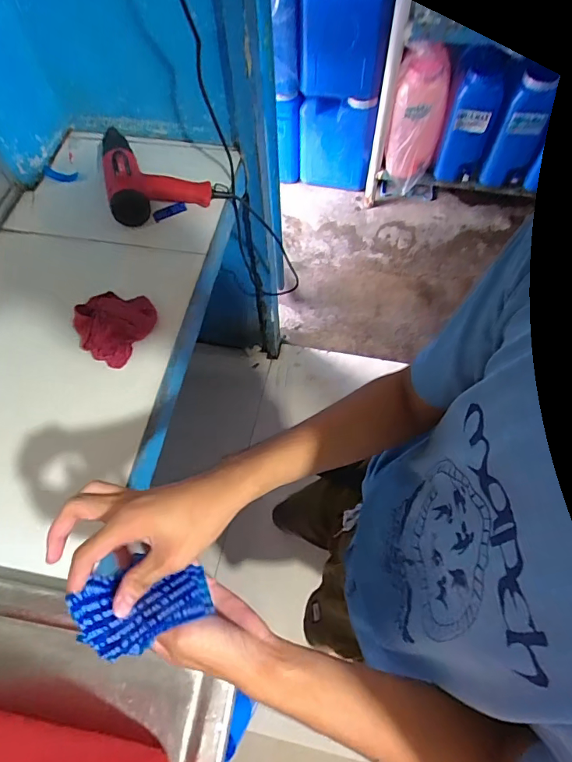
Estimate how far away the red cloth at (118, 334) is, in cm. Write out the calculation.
Opposite edges: (72, 319), (158, 319)
Physical span ≈ 14.2 cm
Apparent span = 158 - 72 = 86 px
Focal length ≈ 440 px
Depth = focal length * physical span / apparent span = 440 * 14.2 / 86 = 72.7 cm
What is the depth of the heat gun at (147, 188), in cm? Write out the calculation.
Opposite edges: (106, 131), (222, 198)
Physical span ≈ 27.8 cm
Apparent span = sqrt((222 - 106)^2 + (198 - 131)^2) = 134 px
Depth = focal length * physical span / apparent span = 440 * 27.8 / 134 = 91.3 cm
